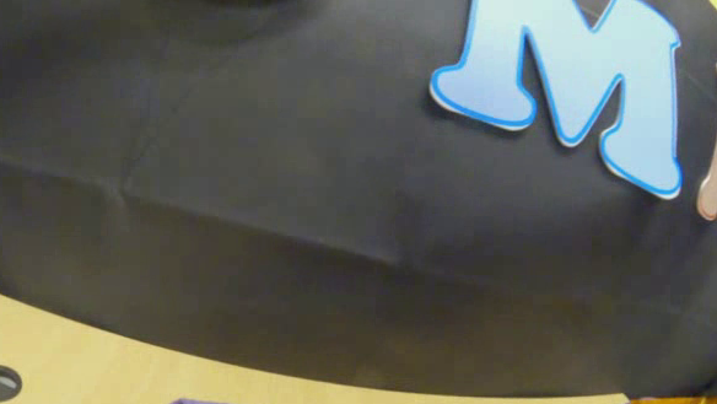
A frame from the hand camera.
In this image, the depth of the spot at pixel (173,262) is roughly 39.4 cm.
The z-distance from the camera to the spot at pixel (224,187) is 38.6 cm.
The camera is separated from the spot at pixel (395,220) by 41.2 cm.
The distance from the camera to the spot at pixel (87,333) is 35.0 cm.
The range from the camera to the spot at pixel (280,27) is 37.3 cm.
